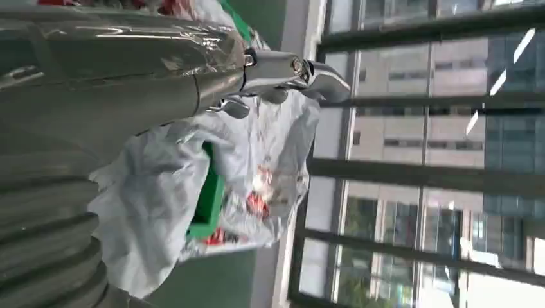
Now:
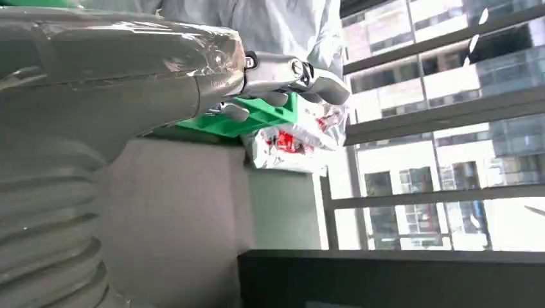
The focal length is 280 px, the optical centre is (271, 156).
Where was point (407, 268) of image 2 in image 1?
out of view
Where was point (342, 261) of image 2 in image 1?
out of view
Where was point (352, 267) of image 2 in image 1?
out of view
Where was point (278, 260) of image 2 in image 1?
out of view
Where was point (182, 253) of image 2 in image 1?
out of view
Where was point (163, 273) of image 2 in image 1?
out of view
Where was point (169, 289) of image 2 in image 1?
out of view
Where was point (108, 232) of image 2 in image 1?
out of view
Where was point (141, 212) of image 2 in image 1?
out of view
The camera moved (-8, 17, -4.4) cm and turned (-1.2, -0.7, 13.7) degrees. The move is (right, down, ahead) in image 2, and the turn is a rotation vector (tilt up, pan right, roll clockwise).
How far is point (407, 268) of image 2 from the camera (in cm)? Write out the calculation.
Same point in image 1: out of view, so can't triangulate
Estimated depth ~ 25.0 cm
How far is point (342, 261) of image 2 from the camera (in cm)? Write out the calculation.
Same point in image 1: out of view, so can't triangulate
Estimated depth ~ 28.2 cm
